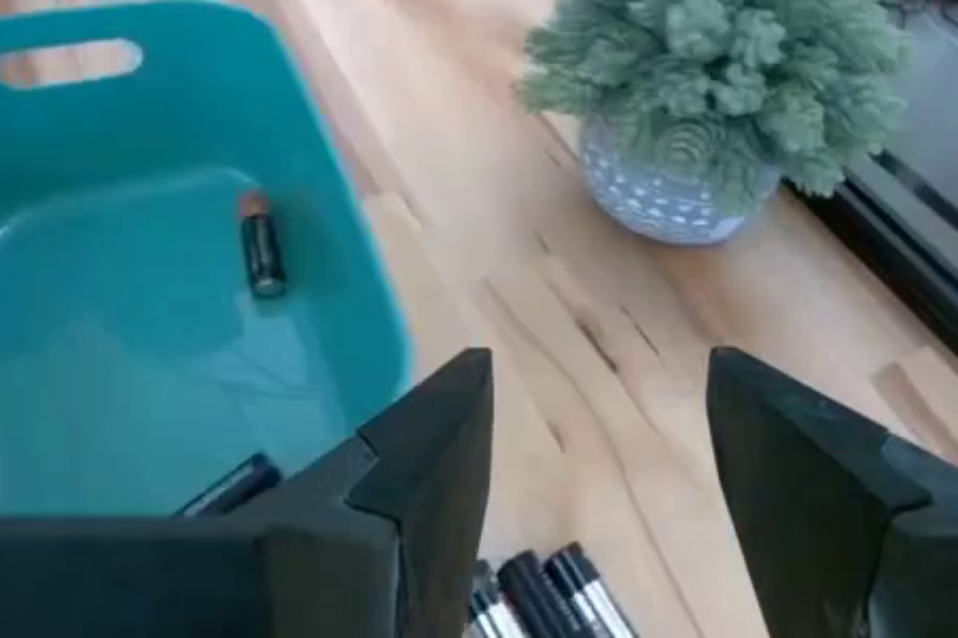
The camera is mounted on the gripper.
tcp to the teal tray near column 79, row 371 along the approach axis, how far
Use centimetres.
11.6 cm.
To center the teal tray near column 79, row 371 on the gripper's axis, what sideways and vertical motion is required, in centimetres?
17.1 cm left, 6.5 cm down.
